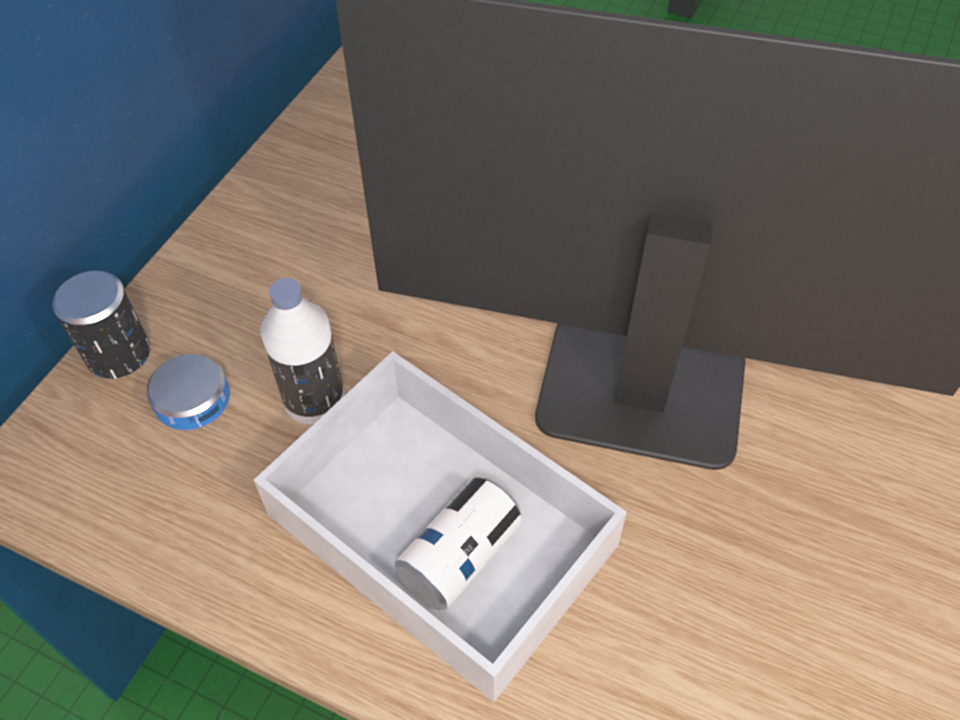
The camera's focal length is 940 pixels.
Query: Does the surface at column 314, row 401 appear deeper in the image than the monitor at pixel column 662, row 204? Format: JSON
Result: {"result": true}
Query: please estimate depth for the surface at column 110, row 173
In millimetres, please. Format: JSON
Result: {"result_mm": 1143}
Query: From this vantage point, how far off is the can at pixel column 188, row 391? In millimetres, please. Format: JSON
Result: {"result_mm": 1026}
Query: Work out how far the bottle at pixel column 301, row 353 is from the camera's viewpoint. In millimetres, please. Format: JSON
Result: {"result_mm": 936}
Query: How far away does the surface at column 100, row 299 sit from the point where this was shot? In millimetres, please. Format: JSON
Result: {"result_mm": 1005}
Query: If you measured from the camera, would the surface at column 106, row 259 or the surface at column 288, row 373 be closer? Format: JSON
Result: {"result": "surface at column 288, row 373"}
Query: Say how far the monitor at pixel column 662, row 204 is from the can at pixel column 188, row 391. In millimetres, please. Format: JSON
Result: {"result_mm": 544}
